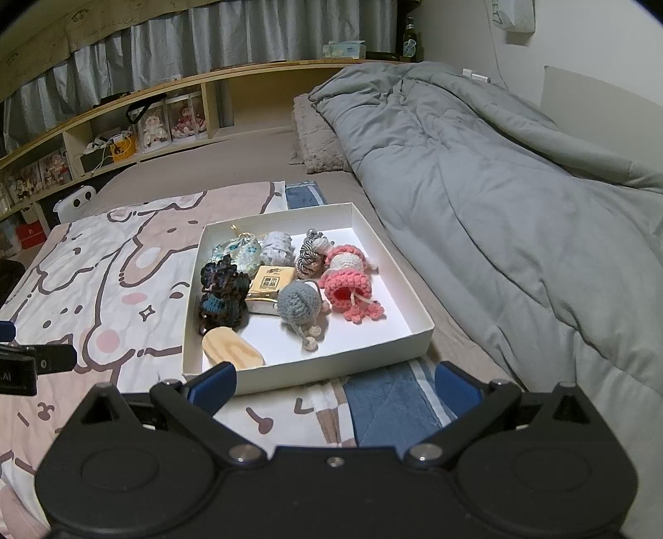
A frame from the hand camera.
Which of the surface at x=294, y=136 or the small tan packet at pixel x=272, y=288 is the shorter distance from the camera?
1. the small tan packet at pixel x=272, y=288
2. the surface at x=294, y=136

1

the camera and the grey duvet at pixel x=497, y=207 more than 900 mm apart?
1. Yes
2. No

2

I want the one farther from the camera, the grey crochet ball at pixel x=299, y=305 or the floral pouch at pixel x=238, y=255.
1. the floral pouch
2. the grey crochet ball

1

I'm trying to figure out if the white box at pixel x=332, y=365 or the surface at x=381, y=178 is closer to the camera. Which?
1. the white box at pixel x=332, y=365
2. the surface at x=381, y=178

1

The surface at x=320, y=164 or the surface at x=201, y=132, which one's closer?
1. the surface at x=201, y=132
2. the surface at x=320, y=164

2

